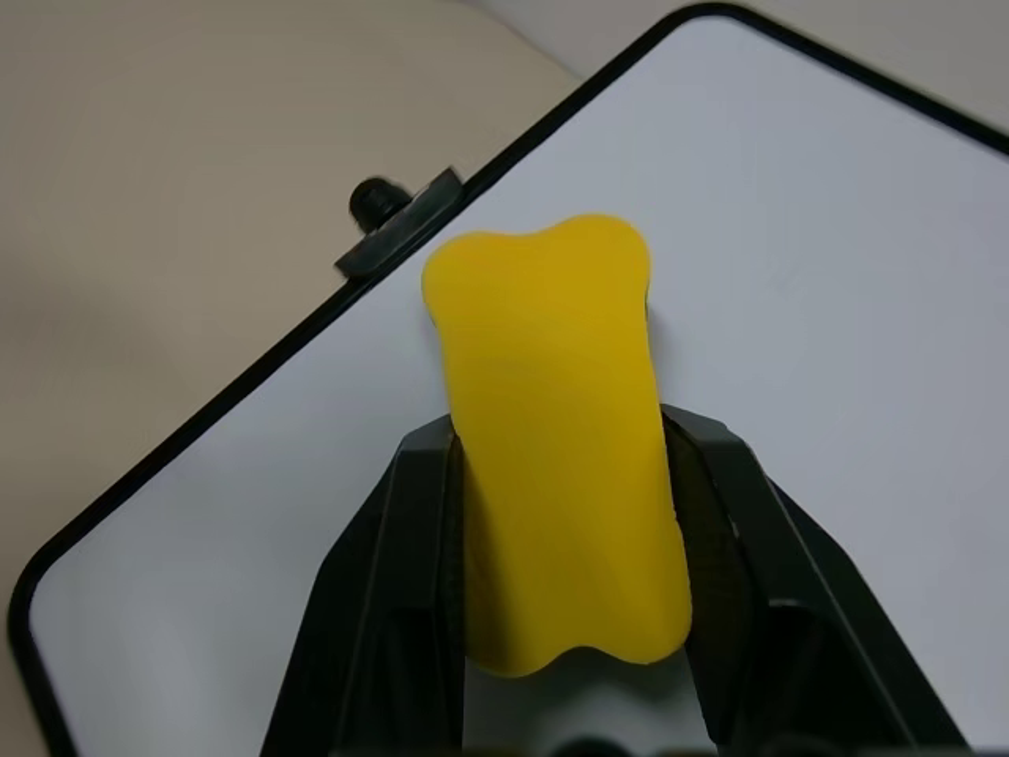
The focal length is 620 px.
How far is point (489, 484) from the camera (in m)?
0.087
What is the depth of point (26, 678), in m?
0.111
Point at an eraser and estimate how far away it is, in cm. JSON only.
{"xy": [552, 475], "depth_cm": 8.5}
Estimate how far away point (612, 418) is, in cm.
8.7
